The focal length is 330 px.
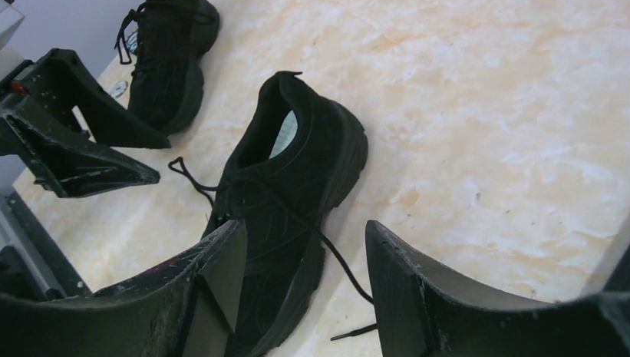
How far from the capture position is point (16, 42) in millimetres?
599

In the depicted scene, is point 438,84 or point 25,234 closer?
point 438,84

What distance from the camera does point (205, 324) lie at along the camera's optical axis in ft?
0.295

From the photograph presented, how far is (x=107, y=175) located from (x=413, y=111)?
0.308 meters

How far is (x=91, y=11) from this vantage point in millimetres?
667

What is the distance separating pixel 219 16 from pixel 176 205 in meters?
0.339

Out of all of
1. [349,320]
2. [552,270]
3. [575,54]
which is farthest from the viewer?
[575,54]

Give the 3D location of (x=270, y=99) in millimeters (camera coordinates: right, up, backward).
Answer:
(-38, 68, -286)

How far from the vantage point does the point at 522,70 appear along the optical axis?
0.320 m

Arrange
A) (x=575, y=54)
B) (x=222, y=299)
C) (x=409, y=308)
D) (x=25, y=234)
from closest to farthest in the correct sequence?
(x=409, y=308), (x=222, y=299), (x=575, y=54), (x=25, y=234)

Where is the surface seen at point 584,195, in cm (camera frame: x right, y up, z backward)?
(20.8, -1.3, -25.5)

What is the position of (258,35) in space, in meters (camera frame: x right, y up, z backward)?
(-0.088, 0.221, -0.513)

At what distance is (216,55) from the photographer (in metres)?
0.534

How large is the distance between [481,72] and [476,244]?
0.178m

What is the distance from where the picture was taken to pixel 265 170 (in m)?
0.261

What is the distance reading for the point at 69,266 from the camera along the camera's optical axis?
0.460 m

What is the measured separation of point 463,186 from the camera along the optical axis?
29.4 centimetres

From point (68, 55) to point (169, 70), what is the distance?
18.0cm

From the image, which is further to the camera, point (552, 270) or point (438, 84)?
point (438, 84)

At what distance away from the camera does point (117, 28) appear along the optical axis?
709 millimetres

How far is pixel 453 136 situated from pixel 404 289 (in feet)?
0.873

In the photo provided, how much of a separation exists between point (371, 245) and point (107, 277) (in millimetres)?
417

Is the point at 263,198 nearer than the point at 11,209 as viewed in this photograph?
Yes
